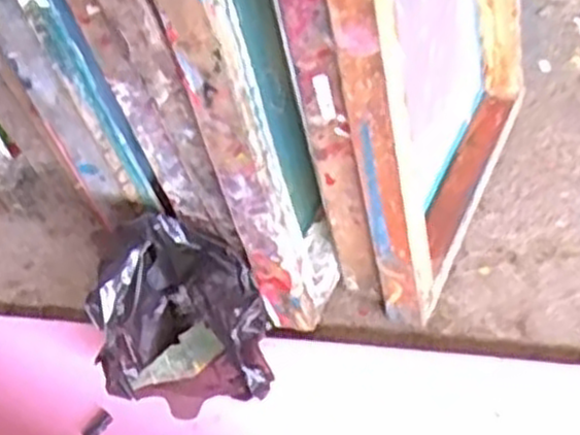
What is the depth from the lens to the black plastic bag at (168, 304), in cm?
64.7
